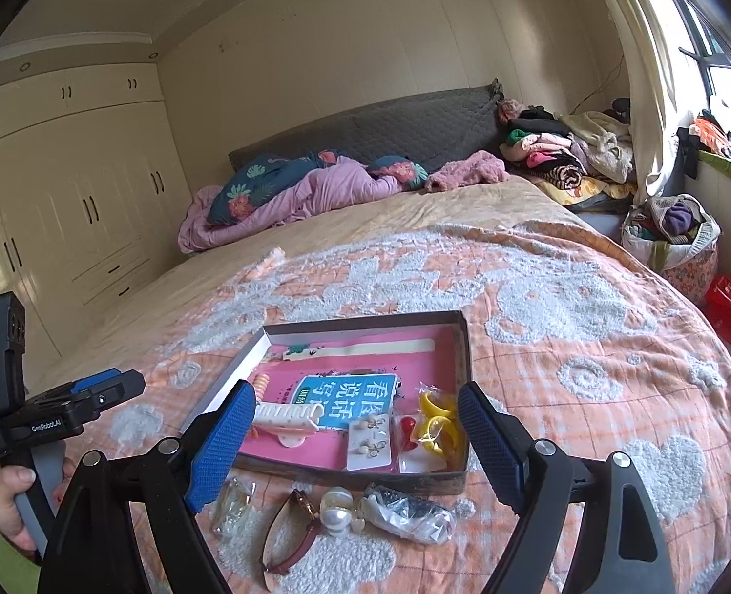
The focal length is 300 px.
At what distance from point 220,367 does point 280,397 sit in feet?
0.52

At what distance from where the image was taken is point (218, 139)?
7.344 feet

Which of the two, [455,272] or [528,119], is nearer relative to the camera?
[455,272]

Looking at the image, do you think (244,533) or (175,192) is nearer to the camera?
(244,533)

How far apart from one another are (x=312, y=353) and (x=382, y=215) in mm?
814

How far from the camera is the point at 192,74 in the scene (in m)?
1.96

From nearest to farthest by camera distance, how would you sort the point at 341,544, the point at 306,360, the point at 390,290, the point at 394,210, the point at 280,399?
the point at 341,544, the point at 280,399, the point at 306,360, the point at 390,290, the point at 394,210

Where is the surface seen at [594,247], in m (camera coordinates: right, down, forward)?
(0.479, -0.107, 0.487)

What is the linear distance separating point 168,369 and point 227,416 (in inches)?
19.20

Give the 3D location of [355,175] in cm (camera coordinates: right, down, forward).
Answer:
(-4.8, -63.3, 147.5)

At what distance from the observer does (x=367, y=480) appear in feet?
0.66

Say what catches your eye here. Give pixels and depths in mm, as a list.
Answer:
- watch (290, 538): 188 mm
- pink duvet (281, 201): 1510 mm
- grey headboard (359, 128): 1878 mm

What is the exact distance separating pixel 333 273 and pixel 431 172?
4.466ft

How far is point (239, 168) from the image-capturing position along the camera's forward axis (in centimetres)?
218.1

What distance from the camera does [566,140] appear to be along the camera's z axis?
46.08 inches

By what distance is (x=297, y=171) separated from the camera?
155.4 cm

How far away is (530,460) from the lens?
0.220 ft

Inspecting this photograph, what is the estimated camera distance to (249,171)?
1.51 m
